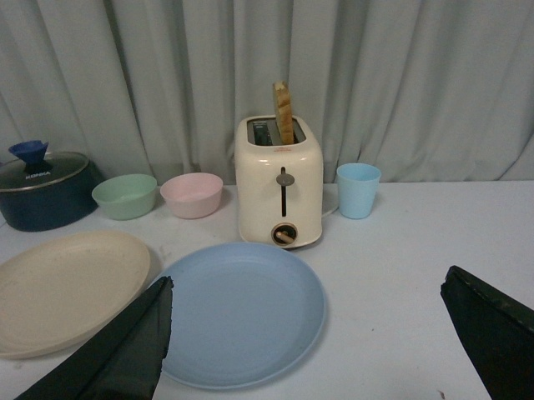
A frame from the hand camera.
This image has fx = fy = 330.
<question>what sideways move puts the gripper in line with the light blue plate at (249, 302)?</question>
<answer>33 millimetres left.</answer>
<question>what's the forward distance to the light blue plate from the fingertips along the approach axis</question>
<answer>234 millimetres.</answer>
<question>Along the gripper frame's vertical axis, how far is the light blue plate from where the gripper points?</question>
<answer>257 millimetres down.</answer>
